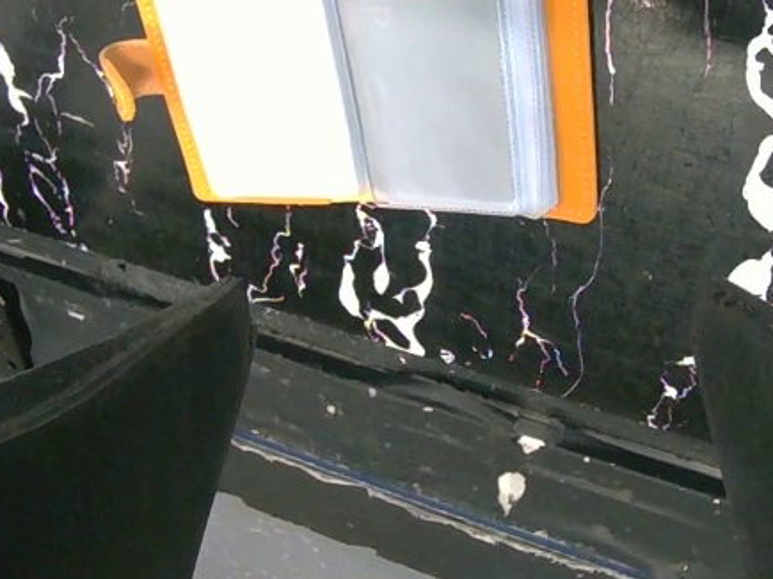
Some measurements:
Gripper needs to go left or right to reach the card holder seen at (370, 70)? Left
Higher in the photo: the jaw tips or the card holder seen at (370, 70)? The card holder seen at (370, 70)
